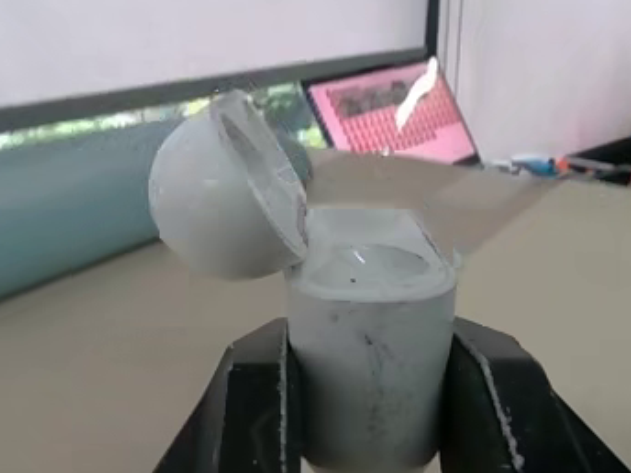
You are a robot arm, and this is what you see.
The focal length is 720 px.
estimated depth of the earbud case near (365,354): 3.1 inches.
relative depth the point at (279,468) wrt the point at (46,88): -29.4 inches.
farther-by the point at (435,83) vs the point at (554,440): 42.7 inches.
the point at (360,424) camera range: 3.2 inches.
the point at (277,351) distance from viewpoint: 3.2 inches.
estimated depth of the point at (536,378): 3.0 inches.
